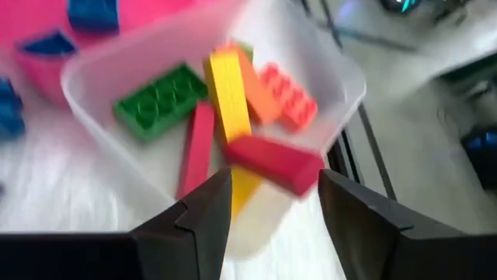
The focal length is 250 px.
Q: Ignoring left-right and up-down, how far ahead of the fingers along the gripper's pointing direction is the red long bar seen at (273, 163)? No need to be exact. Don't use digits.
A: Five centimetres.
